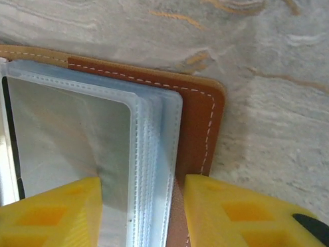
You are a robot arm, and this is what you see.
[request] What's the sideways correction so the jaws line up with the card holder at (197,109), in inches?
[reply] 0.7 in to the right
